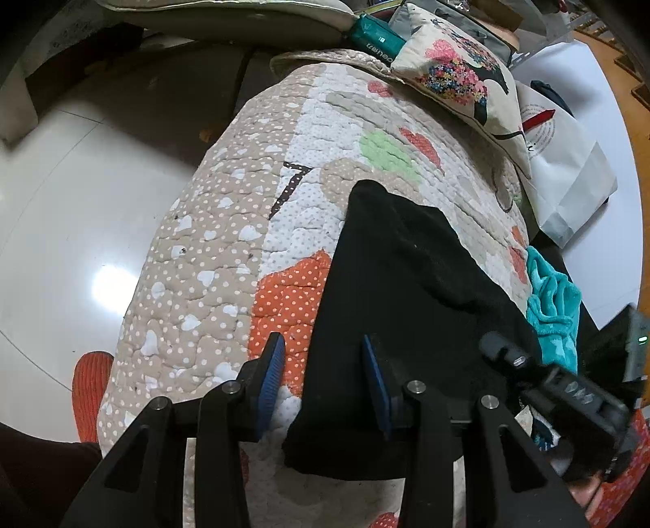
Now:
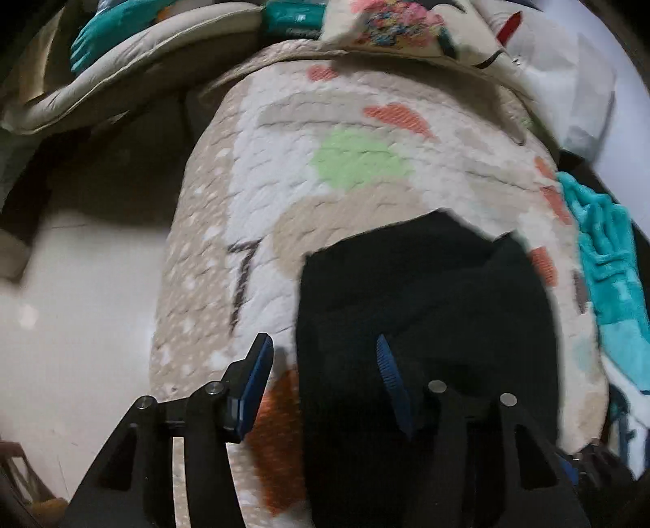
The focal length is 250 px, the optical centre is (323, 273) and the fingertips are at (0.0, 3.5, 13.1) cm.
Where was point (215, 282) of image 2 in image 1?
[266, 179]
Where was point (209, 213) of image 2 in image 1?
[271, 137]
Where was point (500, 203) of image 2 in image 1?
[474, 237]
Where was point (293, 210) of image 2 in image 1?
[339, 162]
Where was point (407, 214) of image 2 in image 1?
[415, 201]
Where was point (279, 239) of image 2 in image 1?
[325, 173]
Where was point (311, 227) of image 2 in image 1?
[349, 177]
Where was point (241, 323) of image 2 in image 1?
[280, 213]
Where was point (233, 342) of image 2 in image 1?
[269, 224]
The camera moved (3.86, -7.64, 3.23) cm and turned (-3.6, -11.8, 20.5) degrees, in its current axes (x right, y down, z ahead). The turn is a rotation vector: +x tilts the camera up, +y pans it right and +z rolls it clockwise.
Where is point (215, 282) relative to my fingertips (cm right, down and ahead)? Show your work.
Same point in image 1: (266, 179)
Lens distortion: small
Corrected for the turn = (266, 179) rotated by (3.6, 11.8, -20.5) degrees = (285, 182)
Parallax in y = 182 - 282 = -100 px
Pixels from centre = 182 - 273 = -91 px
Depth = (focal length * move down - pixels from centre * move ahead) / parallax = (250 * (-7.64) - (-91) * 3.23) / (-100) = (-1910 - (-293.93)) / (-100) = -1616.07 / (-100) = 16.2 cm
Right of the camera ≈ -7.5 cm
Down from the camera ≈ 0.6 cm
From the fingertips = (right, down, depth) - fingertips = (-7.5, 0.6, 16.2) - (0.0, 3.5, 13.1) = (-7.5, -2.9, 3.1) cm
Between the fingers? no
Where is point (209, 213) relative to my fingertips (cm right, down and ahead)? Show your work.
Same point in image 1: (271, 137)
Lens distortion: too large to triangulate
Depth ≈ 17.7 cm
Right of the camera ≈ -9.0 cm
Down from the camera ≈ -4.7 cm
From the fingertips = (right, down, depth) - fingertips = (-9.0, -4.7, 17.7) - (0.0, 3.5, 13.1) = (-9.0, -8.2, 4.6) cm
Between the fingers? no
